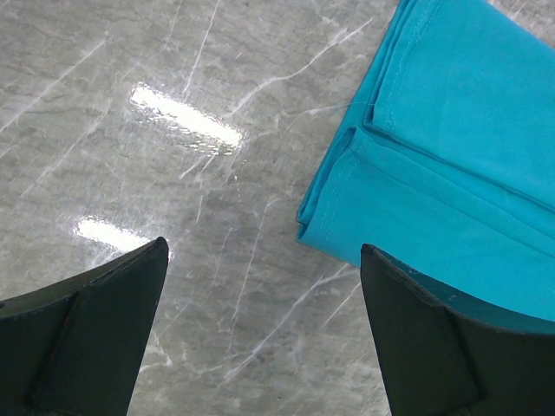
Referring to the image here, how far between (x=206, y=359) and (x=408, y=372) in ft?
0.66

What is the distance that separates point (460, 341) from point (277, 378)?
23.4 cm

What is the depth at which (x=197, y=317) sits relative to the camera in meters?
0.26

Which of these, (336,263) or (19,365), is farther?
(336,263)

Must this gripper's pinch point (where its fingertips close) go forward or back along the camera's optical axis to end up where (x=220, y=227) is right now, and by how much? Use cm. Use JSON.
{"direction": "forward", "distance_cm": 10.2}

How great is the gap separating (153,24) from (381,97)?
0.17 meters

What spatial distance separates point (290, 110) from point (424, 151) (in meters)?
0.11

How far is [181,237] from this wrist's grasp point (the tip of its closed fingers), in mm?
116

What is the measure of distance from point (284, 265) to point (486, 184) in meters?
0.18

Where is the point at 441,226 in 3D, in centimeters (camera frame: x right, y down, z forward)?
(13.6, 1.3, 27.7)

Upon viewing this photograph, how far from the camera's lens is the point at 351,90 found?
0.26 m

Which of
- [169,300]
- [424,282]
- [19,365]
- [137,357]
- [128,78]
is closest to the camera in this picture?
[19,365]

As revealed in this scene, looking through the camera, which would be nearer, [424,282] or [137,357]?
[424,282]

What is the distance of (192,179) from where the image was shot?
0.799ft

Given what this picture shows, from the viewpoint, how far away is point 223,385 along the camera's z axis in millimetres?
265

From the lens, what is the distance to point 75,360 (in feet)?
0.27

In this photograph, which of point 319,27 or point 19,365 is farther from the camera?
point 319,27

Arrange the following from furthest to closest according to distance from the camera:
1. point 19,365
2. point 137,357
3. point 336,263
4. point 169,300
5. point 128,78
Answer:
point 336,263 > point 169,300 > point 128,78 > point 137,357 > point 19,365

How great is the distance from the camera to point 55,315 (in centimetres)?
7.5

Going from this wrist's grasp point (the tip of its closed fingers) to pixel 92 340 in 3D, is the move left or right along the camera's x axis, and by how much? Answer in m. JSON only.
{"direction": "left", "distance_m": 0.044}

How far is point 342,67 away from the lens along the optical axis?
10.00 inches

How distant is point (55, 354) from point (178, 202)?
0.17 m

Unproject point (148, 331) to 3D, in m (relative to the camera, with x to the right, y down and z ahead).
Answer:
(-0.049, 0.047, 0.130)

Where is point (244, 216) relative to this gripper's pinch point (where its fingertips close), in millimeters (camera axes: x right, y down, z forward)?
(-17, -13, 104)

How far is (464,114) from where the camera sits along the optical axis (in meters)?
0.27

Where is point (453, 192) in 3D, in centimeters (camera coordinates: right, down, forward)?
(14.4, -1.4, 27.3)

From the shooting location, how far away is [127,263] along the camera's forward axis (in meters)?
0.11
